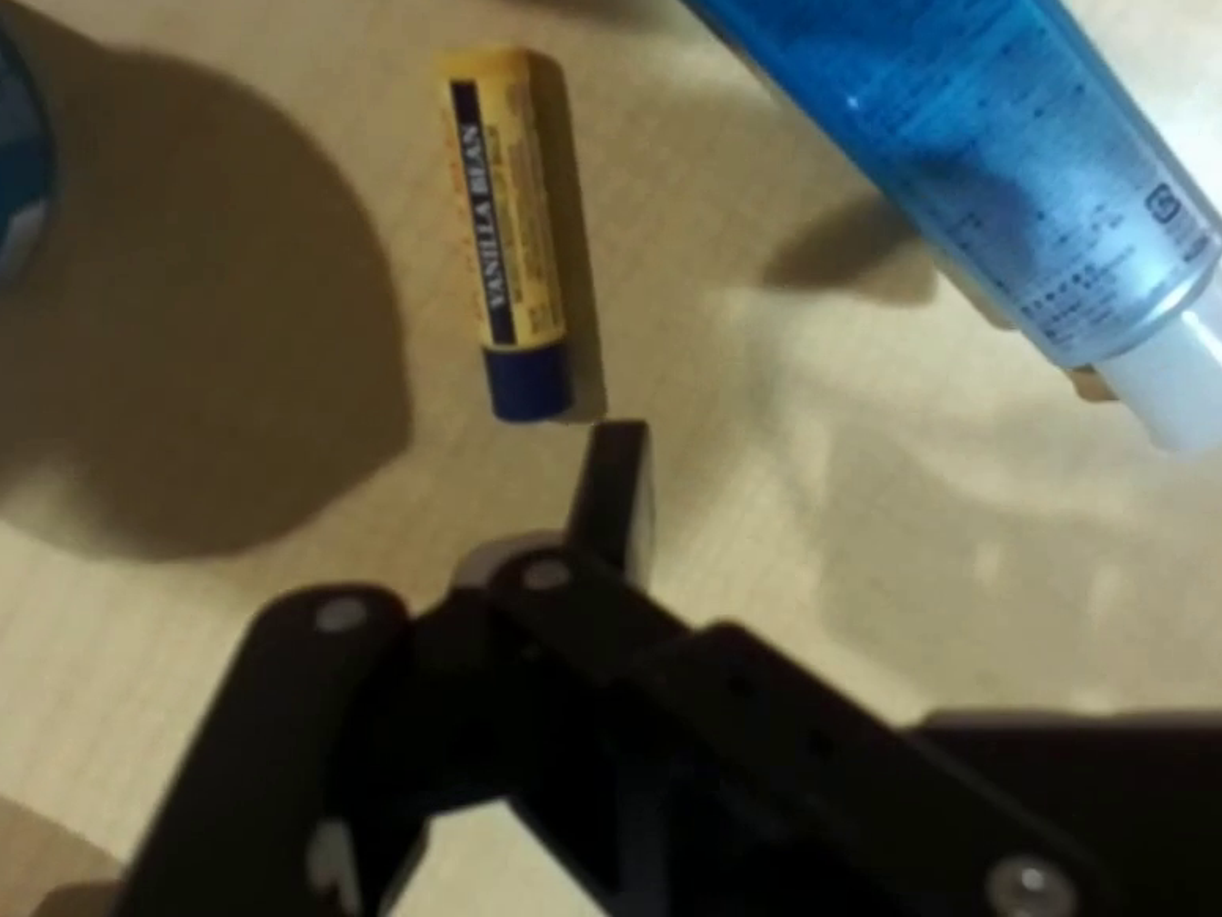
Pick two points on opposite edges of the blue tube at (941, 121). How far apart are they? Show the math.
Real size ≈ 4.3 cm
Edges: (878, 187), (1059, 1)
Apparent size = √((1059 − 878)² + (187 − 1)²) = 260 px
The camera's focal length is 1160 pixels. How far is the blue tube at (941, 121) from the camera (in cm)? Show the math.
Depth = focal length × real size / apparent size = 1160 × 4.3 / 260 = 19.2 cm
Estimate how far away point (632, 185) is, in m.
0.22
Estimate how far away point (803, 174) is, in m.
0.22
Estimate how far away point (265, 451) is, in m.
0.23
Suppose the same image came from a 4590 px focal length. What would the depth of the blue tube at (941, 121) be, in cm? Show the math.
Depth = focal length × real size / apparent size = 4590 × 4.3 / 260 = 75.9 cm
